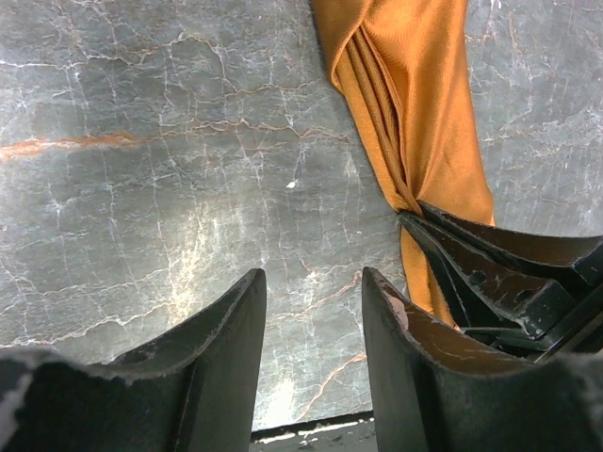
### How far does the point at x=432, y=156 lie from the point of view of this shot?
244 millimetres

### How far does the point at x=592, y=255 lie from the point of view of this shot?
153 millimetres

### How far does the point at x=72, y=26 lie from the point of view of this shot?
155 millimetres

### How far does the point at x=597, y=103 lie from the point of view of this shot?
340 millimetres

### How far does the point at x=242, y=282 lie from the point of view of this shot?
129 millimetres

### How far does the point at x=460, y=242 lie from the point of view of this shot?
216 millimetres

